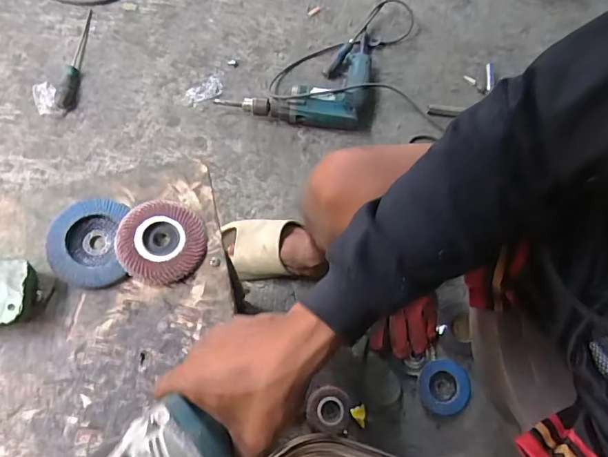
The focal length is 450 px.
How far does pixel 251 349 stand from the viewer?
0.330 metres

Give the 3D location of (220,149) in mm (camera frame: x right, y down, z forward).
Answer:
(-185, -176, 1003)

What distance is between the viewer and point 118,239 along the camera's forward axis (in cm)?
46.7

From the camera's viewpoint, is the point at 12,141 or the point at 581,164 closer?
the point at 581,164

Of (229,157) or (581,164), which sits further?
(229,157)

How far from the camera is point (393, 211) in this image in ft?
1.138

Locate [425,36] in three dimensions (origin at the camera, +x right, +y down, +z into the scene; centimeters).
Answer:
(32.5, -51.3, 120.1)

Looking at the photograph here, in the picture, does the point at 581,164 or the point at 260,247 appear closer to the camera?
the point at 581,164

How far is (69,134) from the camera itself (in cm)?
102.2

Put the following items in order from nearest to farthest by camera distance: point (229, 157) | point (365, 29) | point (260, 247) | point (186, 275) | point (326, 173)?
1. point (326, 173)
2. point (186, 275)
3. point (260, 247)
4. point (229, 157)
5. point (365, 29)

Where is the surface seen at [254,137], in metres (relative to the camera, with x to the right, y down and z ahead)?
(-0.113, -0.205, 1.018)

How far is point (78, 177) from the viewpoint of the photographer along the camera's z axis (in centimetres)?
98.0

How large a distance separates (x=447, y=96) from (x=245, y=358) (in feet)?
3.151

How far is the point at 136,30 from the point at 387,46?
636 millimetres

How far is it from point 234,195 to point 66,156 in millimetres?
389

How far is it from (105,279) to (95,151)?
2.113 ft

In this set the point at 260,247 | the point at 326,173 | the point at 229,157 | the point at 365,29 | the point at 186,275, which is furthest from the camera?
the point at 365,29

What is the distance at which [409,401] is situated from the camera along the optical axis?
2.841 ft

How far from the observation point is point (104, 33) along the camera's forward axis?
3.636 feet

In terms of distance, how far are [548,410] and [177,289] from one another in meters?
0.441

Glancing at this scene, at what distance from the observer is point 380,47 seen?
114.6 cm

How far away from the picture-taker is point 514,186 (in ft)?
1.057

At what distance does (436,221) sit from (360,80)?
2.773 feet
